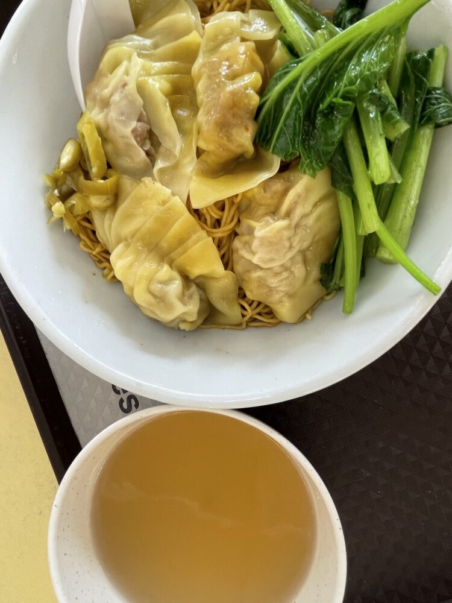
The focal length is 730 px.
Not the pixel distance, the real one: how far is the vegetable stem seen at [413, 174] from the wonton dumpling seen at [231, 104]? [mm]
Roughly 74mm in a straight line.
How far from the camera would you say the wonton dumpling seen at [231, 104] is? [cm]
That's 27.9cm.
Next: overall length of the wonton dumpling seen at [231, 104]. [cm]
My estimate is 7.3cm.
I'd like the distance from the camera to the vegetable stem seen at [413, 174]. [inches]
Maybe 10.7in.
